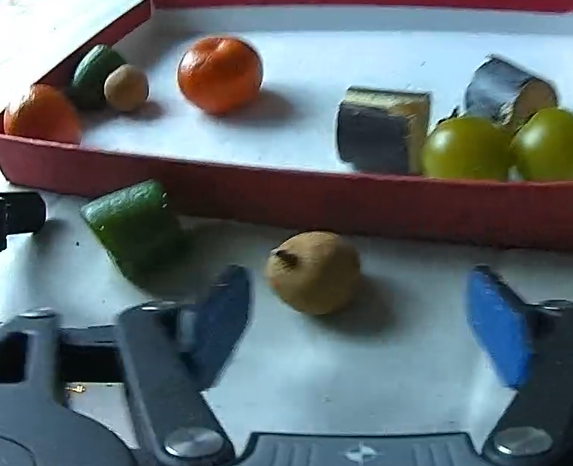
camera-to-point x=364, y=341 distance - 177 mm
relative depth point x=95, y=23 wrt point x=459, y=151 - 257 mm
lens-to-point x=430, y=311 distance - 181 mm
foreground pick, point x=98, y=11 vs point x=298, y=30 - Point x=298, y=30
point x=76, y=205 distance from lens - 256 mm
